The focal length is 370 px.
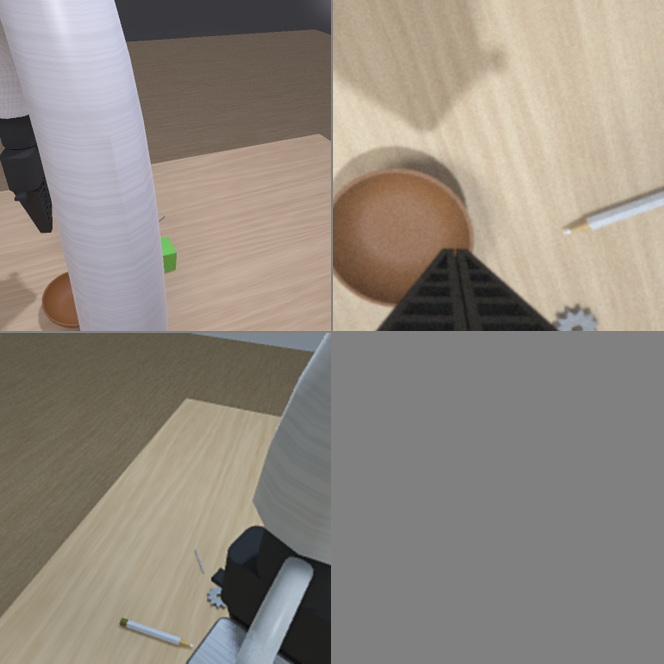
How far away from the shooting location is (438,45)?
25.5cm

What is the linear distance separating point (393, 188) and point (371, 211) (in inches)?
1.05

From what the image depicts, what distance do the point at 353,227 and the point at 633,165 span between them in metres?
0.220

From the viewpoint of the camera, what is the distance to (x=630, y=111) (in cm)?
29.0

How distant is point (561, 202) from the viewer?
0.302 meters

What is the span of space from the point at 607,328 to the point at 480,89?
23.5 cm

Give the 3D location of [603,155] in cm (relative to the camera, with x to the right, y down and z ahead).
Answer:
(7.7, -0.7, 29.6)

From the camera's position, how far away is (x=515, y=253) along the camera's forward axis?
0.309m

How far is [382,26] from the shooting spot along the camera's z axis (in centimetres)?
24.5

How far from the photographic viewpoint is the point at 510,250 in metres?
0.307

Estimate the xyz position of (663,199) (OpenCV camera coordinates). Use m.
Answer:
(0.121, 0.026, 0.302)

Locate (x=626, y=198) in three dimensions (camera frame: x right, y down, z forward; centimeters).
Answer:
(9.8, 2.6, 30.9)

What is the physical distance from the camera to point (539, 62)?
26.9 centimetres

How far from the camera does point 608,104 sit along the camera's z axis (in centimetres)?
28.6

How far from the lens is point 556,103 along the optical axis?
0.917 feet
